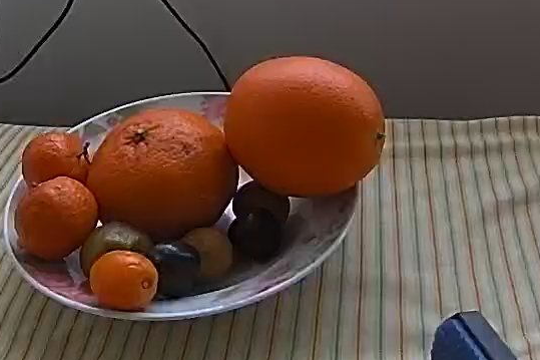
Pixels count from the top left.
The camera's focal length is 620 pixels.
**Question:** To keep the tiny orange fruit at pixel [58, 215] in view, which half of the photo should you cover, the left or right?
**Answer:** right

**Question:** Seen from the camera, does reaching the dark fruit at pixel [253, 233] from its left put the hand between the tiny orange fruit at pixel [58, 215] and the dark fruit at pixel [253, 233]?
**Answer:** yes

